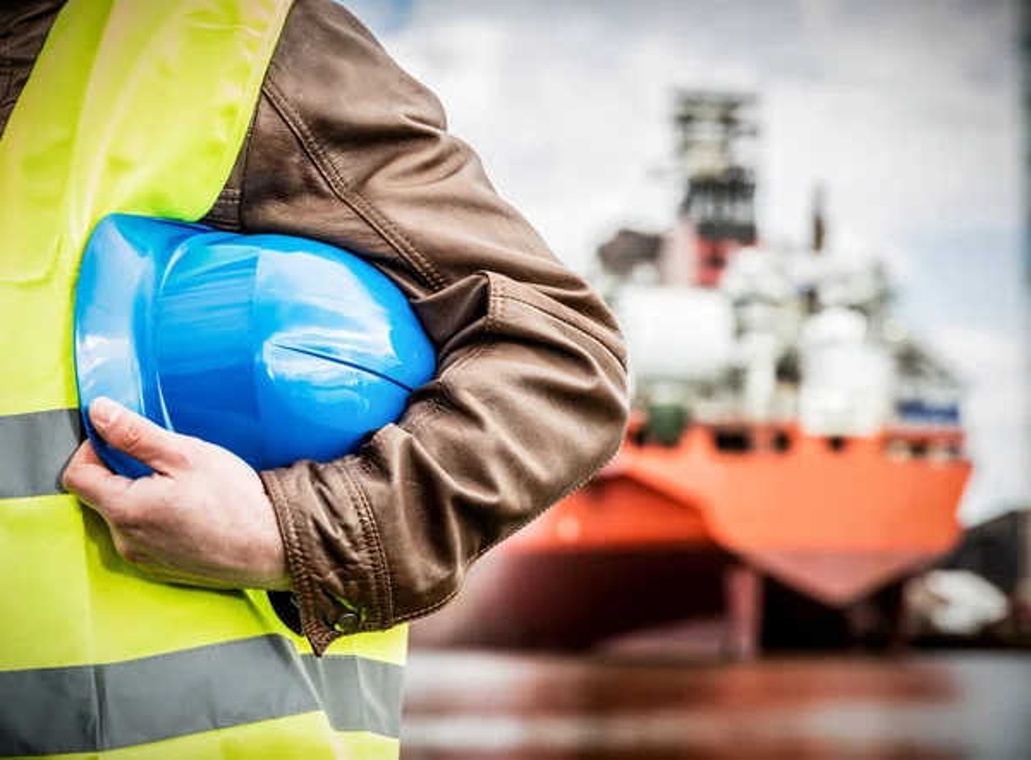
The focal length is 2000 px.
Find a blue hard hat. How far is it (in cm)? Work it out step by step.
Location: (243, 339)
Endpoints: (78, 308), (428, 377)
Apparent size = sqrt((428 - 78)^2 + (377 - 308)^2) = 357 px
True size ≈ 21.4 cm
Depth = focal length * true size / apparent size = 2000 * 21.4 / 357 = 119.9 cm
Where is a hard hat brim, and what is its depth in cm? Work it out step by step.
Location: (122, 322)
Endpoints: (112, 466), (133, 219)
Apparent size = sqrt((133 - 112)^2 + (466 - 219)^2) = 248 px
True size ≈ 14.7 cm
Depth = focal length * true size / apparent size = 2000 * 14.7 / 248 = 118.5 cm
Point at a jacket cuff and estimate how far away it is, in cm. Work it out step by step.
Location: (303, 573)
Endpoints: (277, 470), (332, 642)
Apparent size = sqrt((332 - 277)^2 + (642 - 470)^2) = 181 px
True size ≈ 10.7 cm
Depth = focal length * true size / apparent size = 2000 * 10.7 / 181 = 118.2 cm
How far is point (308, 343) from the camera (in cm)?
120.0
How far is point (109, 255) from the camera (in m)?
1.185
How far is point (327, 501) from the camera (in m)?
1.182
